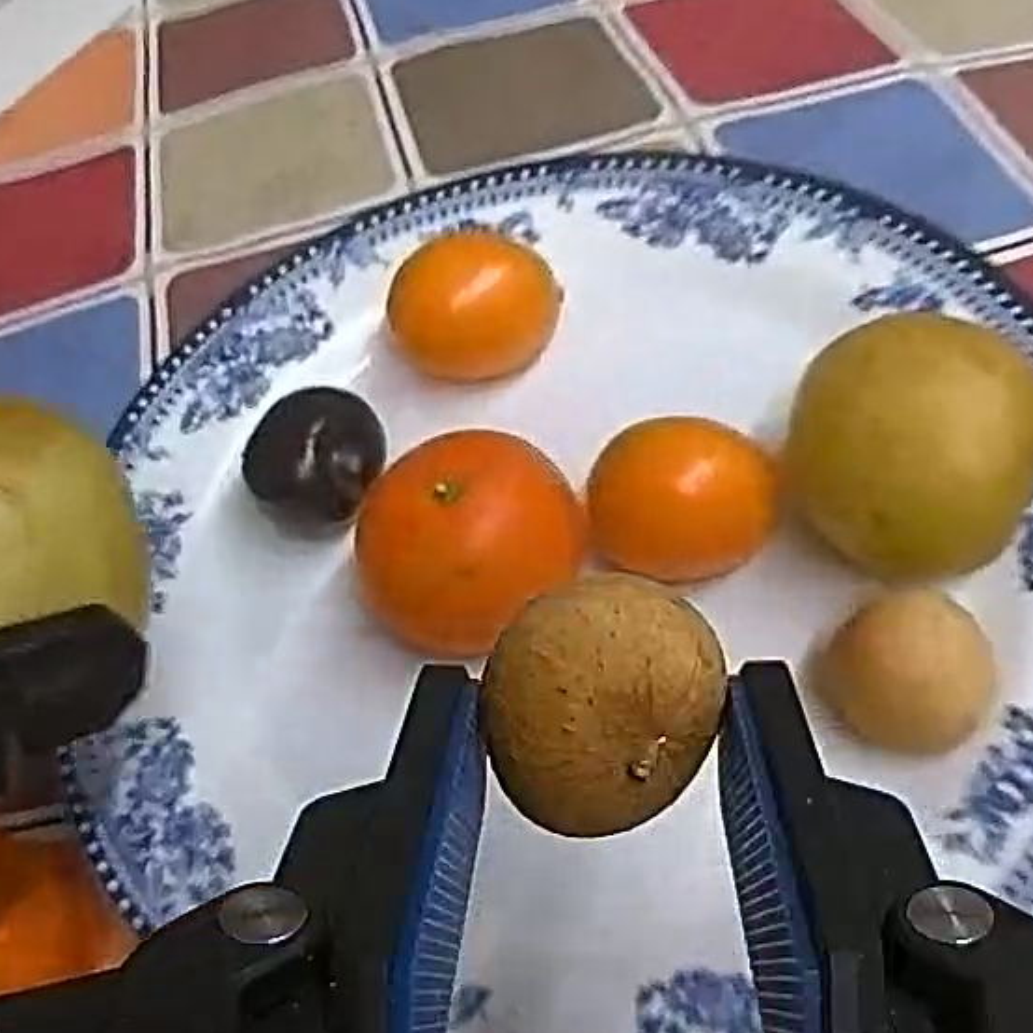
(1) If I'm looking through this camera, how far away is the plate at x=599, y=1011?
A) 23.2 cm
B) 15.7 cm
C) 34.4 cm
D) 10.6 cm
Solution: B
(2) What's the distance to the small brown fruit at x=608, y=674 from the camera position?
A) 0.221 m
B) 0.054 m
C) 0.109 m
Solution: C
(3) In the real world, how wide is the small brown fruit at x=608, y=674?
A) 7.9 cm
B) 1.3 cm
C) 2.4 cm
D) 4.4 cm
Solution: C
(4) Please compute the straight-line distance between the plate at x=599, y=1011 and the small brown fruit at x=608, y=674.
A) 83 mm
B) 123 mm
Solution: A
